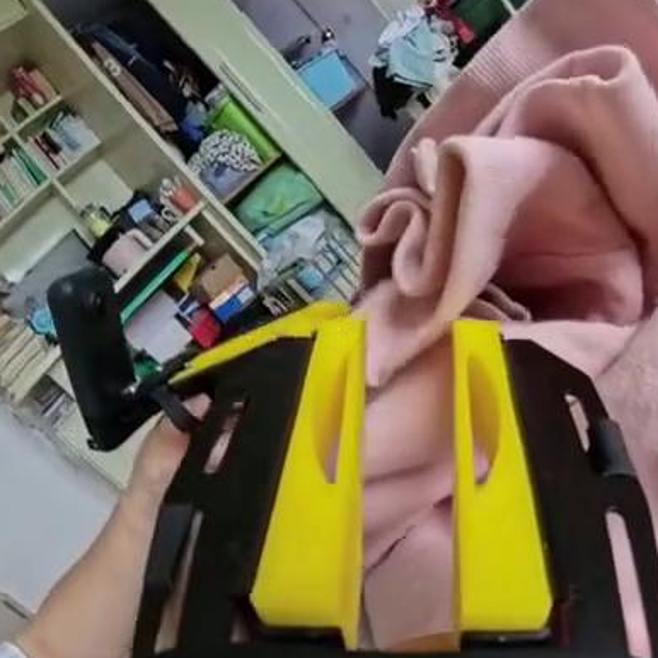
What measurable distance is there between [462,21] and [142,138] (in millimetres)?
1504

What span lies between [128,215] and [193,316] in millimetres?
589

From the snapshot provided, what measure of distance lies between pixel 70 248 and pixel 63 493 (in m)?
1.247

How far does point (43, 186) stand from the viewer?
218.0 cm

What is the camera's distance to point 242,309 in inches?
87.75

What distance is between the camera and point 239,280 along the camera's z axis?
224.4 centimetres

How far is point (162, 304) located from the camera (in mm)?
2310

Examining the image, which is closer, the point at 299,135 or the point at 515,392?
the point at 515,392

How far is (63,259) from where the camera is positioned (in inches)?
86.45

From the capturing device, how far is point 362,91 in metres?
2.629

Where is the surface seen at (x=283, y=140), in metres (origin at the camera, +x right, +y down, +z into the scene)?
(-0.241, -0.923, 2.286)

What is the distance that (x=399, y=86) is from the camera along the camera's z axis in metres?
1.869

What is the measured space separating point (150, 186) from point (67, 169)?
1.539 ft

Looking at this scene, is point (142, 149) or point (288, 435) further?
point (142, 149)

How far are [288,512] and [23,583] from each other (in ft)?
9.569

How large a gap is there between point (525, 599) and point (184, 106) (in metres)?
2.498

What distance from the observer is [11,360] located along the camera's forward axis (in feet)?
5.817

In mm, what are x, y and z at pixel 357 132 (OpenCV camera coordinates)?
(142, -1164, 2718)

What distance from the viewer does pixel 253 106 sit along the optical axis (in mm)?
2232

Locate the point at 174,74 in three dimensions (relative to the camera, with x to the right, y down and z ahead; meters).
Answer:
(-0.831, -1.294, 2.253)
